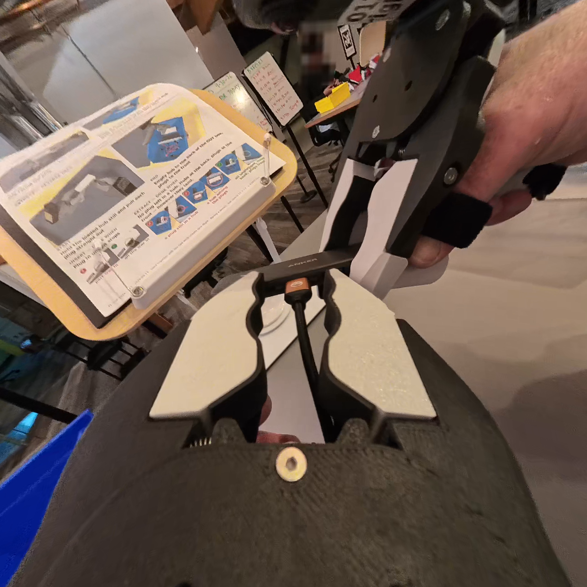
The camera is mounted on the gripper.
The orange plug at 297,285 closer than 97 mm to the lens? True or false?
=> False
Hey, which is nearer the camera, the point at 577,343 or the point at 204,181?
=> The point at 577,343
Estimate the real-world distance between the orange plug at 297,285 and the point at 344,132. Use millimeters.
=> 2586 mm
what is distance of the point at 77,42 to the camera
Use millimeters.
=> 2987 mm
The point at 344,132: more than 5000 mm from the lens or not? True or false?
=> False
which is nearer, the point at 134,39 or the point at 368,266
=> The point at 368,266
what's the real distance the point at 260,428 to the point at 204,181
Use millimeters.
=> 304 mm
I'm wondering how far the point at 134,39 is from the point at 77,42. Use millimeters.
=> 665 mm
